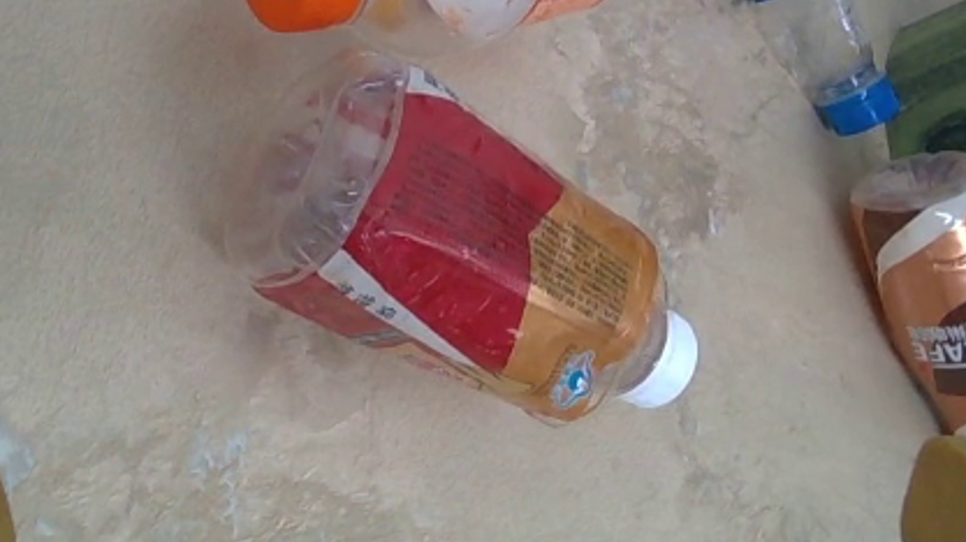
Query: To make the brown bottle located at (953, 313)'s bounding box enclose the red-labelled bottle located at (462, 255) as well, do you extend it on the left or right side?
Result: left
Query: Tracing a straight line with your finger from the red-labelled bottle located at (462, 255) toward the brown bottle located at (953, 313), do you move right or left?
Result: right
